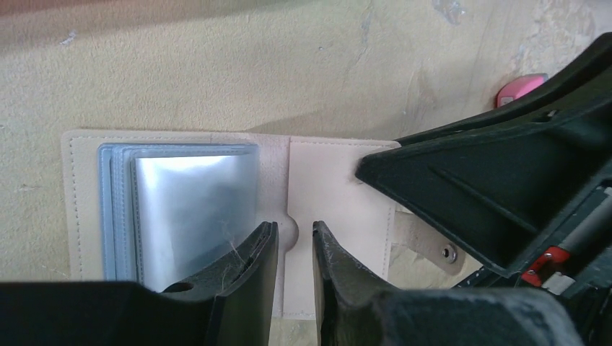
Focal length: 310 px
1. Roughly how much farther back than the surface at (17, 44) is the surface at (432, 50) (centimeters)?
about 11.3 centimetres
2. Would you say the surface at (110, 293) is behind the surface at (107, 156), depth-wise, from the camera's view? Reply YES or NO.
NO
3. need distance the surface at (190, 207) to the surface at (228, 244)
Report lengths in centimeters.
about 2.9 centimetres
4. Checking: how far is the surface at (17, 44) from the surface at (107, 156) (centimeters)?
about 4.9 centimetres
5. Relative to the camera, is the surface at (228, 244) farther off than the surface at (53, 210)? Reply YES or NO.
YES
